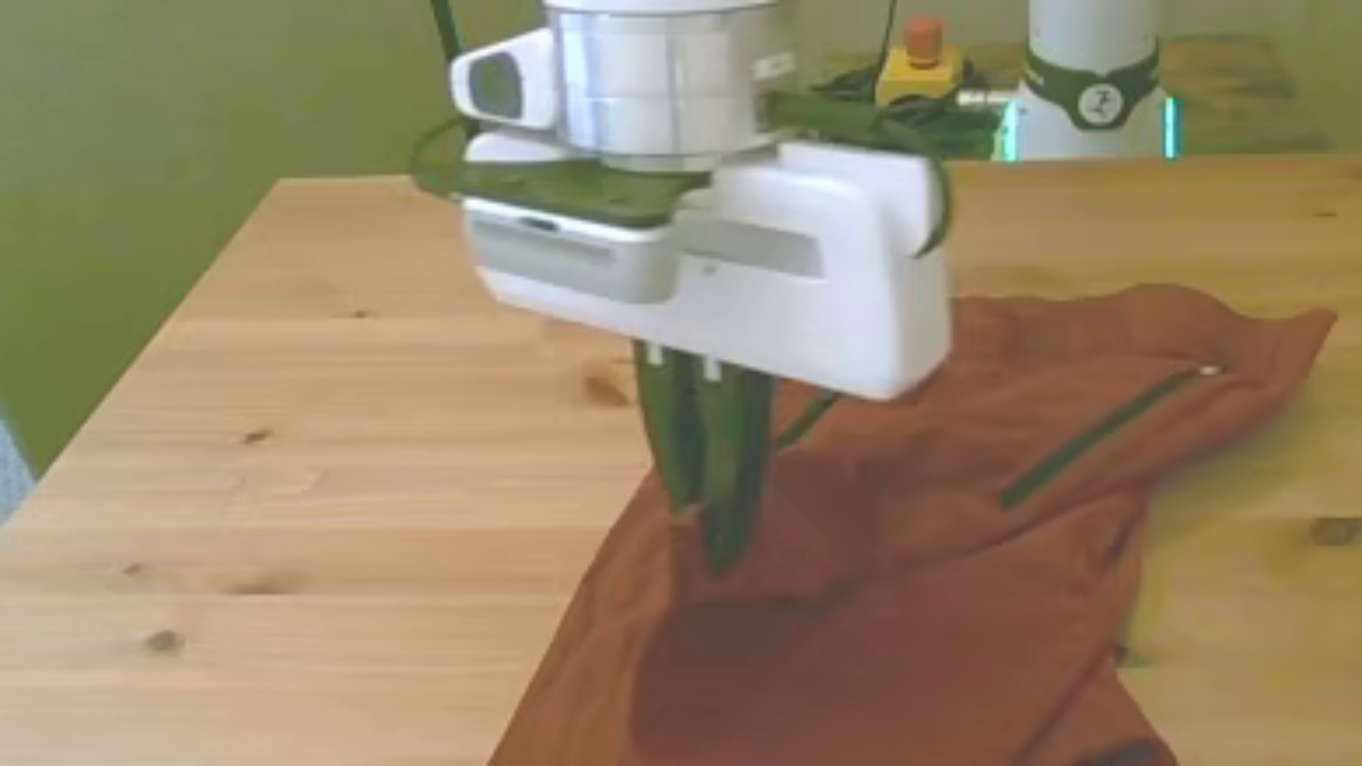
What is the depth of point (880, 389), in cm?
44.9
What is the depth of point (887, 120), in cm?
43.4
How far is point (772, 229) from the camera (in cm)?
45.7
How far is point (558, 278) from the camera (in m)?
0.522
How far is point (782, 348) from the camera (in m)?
0.466
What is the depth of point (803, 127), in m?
0.450
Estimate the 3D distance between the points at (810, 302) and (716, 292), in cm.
4.1
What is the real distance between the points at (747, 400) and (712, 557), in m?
0.068
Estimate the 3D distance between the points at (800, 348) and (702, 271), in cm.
4.6
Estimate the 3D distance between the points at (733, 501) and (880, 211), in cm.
15.3
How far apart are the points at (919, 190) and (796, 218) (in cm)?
4.2
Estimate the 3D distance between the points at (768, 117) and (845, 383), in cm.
9.1
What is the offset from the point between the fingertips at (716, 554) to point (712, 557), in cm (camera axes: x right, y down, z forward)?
0.1, -0.2, -1.6
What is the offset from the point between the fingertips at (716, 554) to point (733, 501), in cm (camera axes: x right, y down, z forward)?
0.9, -2.4, -2.1
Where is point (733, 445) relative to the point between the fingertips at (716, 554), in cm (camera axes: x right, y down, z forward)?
1.1, -4.7, -3.5
